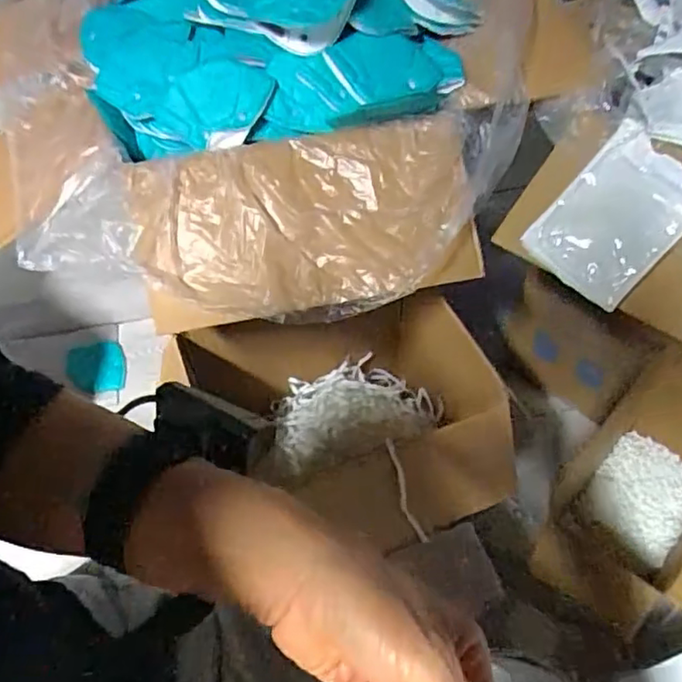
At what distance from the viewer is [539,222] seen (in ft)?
2.251

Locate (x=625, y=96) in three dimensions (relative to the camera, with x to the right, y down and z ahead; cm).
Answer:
(35.8, -30.8, 76.1)

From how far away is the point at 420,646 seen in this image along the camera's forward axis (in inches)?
9.45

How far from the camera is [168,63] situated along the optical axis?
733mm

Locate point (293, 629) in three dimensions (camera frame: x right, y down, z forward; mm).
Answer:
(-22, 130, 273)

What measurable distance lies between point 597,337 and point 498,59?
42.9cm

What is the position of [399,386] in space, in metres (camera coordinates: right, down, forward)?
(0.093, 0.073, 0.971)

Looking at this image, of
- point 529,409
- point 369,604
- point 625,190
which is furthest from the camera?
point 529,409

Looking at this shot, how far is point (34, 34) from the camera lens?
31.49 inches

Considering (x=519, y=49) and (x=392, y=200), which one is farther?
(x=519, y=49)

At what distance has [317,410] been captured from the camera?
2.911 feet

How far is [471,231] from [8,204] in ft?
1.814

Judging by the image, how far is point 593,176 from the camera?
66.0 cm

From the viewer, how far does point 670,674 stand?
68.5 centimetres

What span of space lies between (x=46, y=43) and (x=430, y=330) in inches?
25.52

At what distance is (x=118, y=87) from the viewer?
0.722 m

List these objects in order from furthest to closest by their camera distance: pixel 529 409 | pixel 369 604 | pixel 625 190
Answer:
pixel 529 409, pixel 625 190, pixel 369 604

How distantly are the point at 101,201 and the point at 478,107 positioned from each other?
1.474 ft

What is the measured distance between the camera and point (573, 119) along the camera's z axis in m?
0.722

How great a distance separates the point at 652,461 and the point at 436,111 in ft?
2.132

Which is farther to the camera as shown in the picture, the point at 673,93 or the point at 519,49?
the point at 519,49

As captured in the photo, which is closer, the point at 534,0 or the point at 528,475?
the point at 534,0

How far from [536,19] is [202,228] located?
21.29 inches
